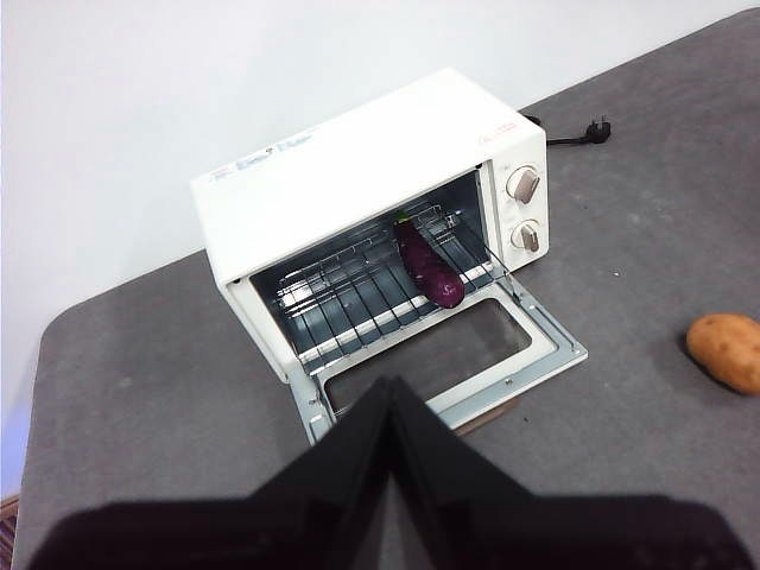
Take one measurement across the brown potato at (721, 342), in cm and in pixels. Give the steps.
Actual span ≈ 6.6 cm
Opposite edges: (721, 314), (721, 382)
Span in the image = 382 − 314 = 68 px
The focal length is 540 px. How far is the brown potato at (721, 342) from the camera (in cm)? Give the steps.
Distance = focal length × actual span ÷ span in the image = 540 × 6.6 ÷ 68 = 52.4 cm
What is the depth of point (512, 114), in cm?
57.5
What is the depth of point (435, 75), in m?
0.68
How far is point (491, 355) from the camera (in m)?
0.62
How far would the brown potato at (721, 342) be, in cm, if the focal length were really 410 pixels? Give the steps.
Distance = focal length × actual span ÷ span in the image = 410 × 6.6 ÷ 68 = 39.8 cm
